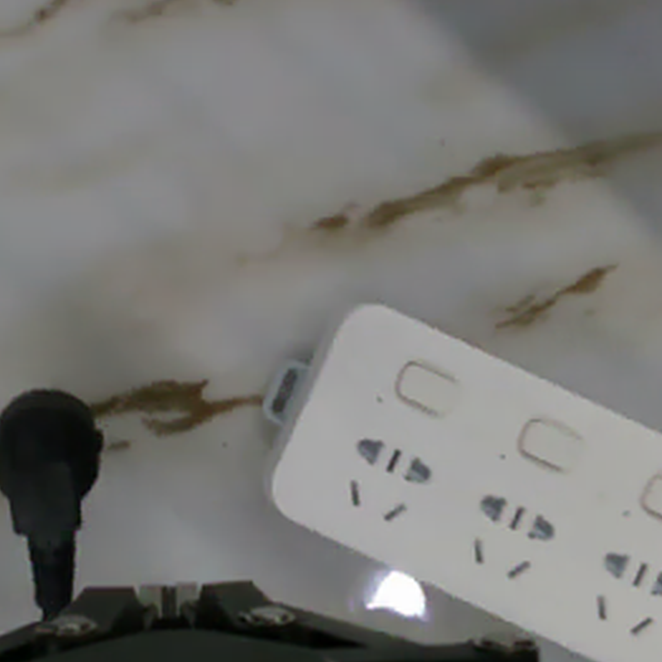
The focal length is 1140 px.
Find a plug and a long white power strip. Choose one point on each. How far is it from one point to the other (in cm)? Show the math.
Plug: at (46, 435), depth: about 33.8 cm
Long white power strip: at (456, 466), depth: about 35.5 cm
Offset across the image: about 12.6 cm
Depth offset = 35.5 - 33.8 = 1.7 cm
Total distance = sqrt(offset across the image^2 + depth offset^2) = sqrt(12.6^2 + 1.7^2) = 12.7 cm
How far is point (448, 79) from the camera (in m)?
0.387
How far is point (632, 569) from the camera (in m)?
0.356
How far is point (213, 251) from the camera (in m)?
0.383
